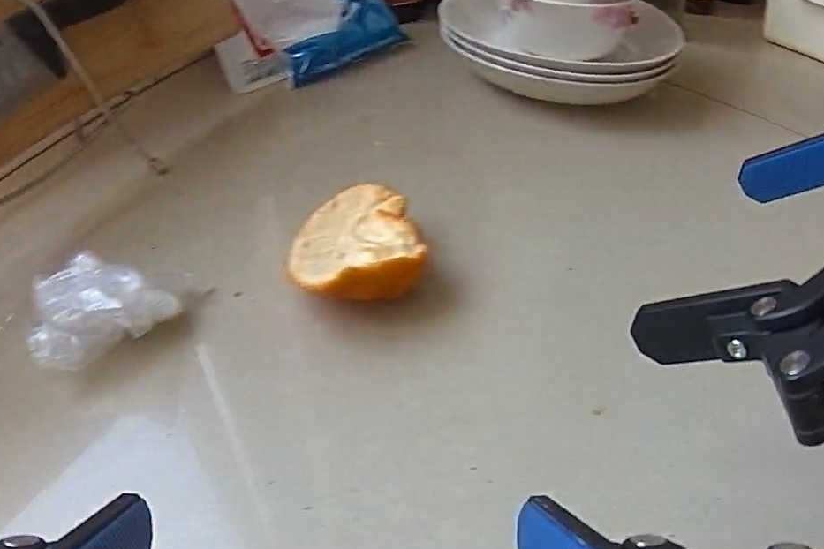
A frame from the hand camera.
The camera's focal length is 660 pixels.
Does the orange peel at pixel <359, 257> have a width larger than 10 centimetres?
No.
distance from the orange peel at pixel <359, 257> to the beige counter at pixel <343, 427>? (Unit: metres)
0.075 metres.
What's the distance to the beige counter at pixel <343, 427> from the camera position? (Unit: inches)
10.2 inches.
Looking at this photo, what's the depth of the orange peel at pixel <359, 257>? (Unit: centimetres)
28.4 centimetres.
